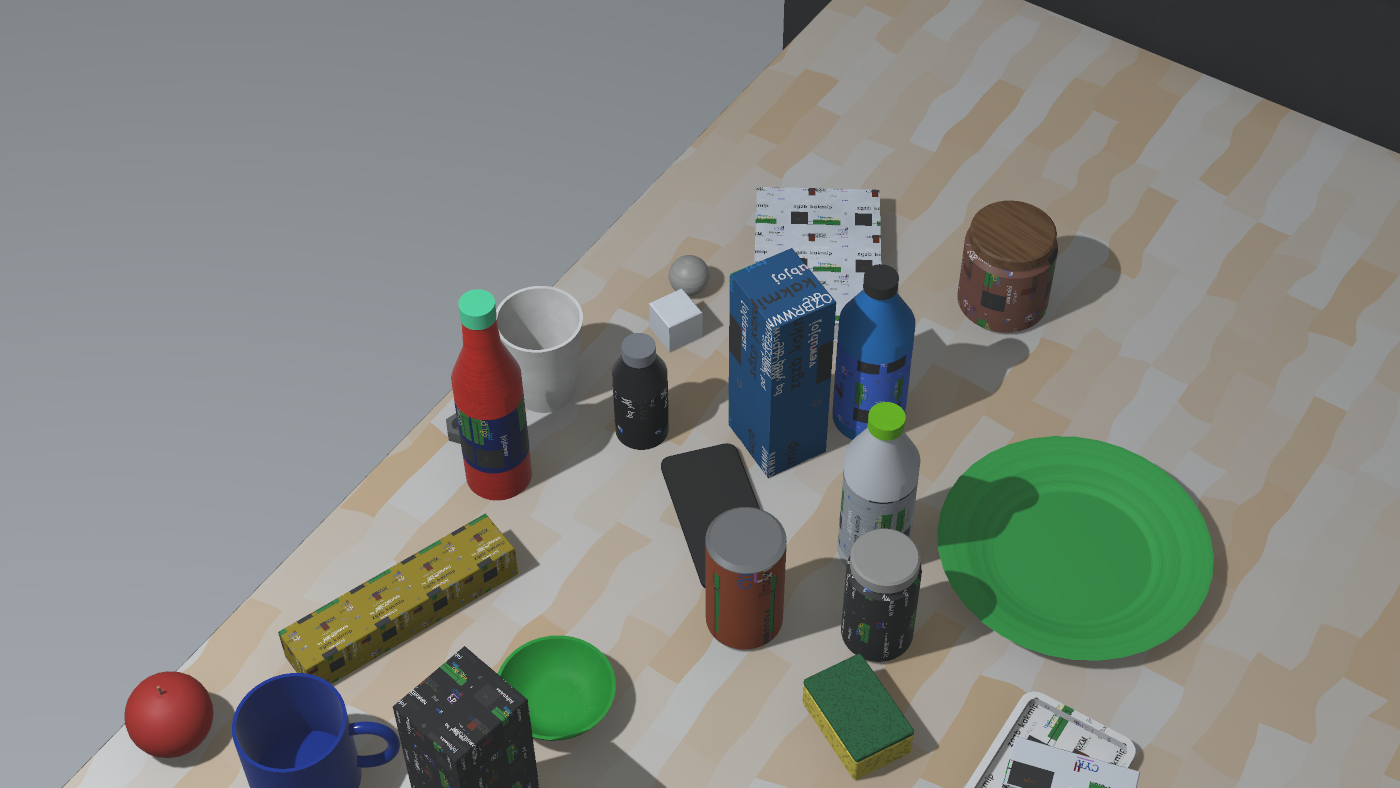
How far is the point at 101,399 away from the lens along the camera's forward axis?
9.806 ft

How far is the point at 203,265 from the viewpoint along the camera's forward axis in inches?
124.33

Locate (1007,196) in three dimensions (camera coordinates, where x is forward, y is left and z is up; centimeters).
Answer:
(208.3, -31.2, 20.0)

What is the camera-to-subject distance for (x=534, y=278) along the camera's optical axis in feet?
10.294

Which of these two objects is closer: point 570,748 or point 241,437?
point 570,748

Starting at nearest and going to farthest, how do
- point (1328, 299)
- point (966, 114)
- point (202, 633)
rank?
point (1328, 299) < point (966, 114) < point (202, 633)

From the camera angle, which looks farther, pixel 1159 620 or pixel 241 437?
pixel 241 437

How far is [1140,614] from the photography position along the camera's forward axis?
5.743ft

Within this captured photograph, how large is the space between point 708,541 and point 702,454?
8.23 inches

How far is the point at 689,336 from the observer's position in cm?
195.1

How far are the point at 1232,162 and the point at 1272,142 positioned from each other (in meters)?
0.055

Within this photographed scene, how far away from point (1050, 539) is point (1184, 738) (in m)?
0.216

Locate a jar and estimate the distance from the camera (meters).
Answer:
(881,595), 1.654 meters

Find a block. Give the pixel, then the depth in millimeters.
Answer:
[675, 320], 1929 millimeters

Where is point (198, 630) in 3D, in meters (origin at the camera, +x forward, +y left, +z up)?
(2.734, 0.667, -0.315)

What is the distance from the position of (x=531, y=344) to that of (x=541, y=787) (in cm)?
44.6

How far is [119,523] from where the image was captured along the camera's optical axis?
2.847m

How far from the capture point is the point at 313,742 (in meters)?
1.681

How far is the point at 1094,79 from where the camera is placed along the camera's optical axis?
7.199 feet
